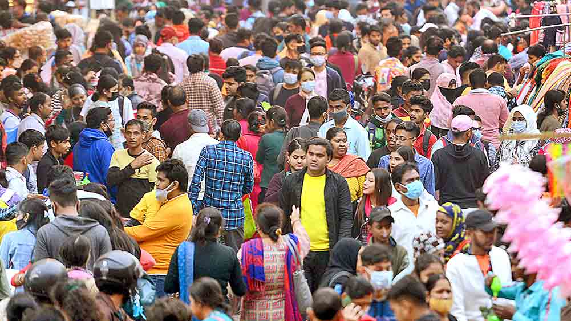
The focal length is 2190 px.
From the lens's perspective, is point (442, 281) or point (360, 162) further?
point (360, 162)

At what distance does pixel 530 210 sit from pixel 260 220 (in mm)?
4356

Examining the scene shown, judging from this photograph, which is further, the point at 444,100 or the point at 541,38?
the point at 541,38

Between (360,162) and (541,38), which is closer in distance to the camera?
(360,162)

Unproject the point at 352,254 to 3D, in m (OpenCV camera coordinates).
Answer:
(0.44, 0.61, 14.36)

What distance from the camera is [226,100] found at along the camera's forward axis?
85.8 ft

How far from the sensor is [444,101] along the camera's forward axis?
76.7ft

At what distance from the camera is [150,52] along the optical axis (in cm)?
3228

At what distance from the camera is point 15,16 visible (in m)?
37.6

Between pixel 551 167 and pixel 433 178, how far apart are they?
308 inches

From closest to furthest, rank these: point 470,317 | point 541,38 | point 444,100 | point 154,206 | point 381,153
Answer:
point 470,317
point 154,206
point 381,153
point 444,100
point 541,38

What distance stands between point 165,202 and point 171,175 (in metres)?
0.22

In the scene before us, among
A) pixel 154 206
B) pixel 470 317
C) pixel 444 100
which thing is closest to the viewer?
pixel 470 317

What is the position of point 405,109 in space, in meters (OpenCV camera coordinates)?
(1.24, -0.53, 22.77)

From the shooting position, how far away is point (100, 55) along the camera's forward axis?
2906cm

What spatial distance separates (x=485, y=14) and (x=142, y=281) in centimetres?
2830

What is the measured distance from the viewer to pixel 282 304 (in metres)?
14.5

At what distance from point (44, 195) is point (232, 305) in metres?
3.10

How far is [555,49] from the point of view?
2677 centimetres

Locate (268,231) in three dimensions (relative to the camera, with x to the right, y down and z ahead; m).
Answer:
(-0.11, 0.47, 14.47)

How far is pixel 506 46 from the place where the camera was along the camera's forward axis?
107 feet

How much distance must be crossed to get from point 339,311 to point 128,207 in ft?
24.4

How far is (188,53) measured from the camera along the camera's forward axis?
3250 centimetres
